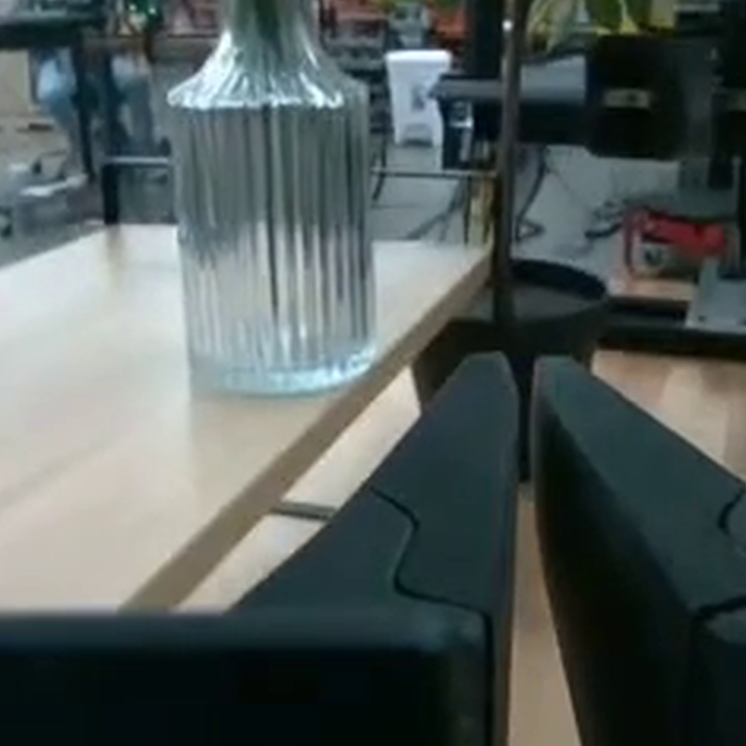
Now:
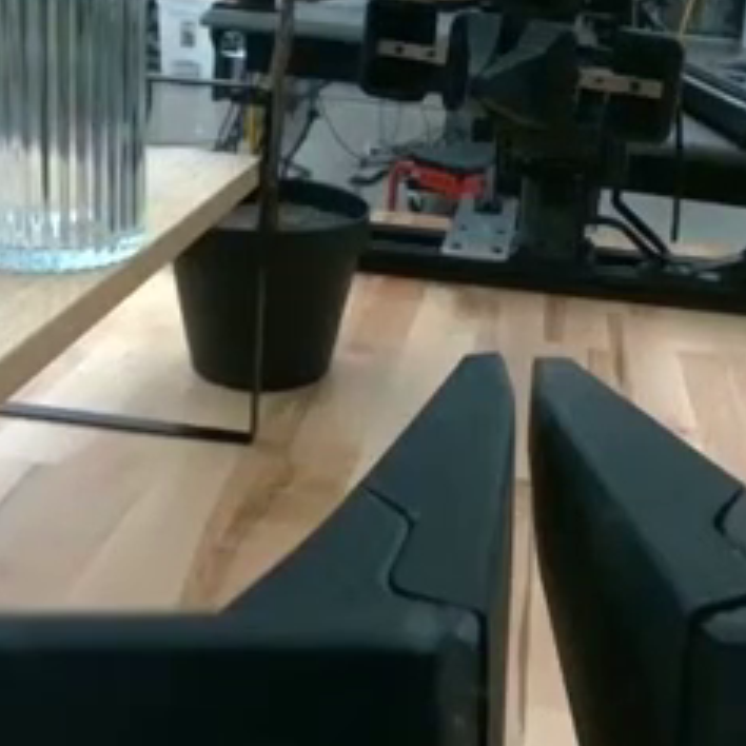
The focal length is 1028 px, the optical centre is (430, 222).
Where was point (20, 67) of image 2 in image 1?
[247, 187]
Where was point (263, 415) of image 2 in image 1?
hidden
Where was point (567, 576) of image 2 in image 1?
on the gripper
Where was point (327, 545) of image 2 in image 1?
on the gripper
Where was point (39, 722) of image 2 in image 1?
on the gripper
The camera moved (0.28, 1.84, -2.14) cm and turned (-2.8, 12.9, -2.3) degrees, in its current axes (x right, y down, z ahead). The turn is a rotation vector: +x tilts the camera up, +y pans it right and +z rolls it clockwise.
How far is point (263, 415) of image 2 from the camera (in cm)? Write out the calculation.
Same point in image 1: hidden, so can't triangulate
Depth by eye ≈ 55.5 cm
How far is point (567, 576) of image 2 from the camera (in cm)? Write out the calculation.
Same point in image 1: it moves with the camera, so can't triangulate
Depth by eye ≈ 8.6 cm
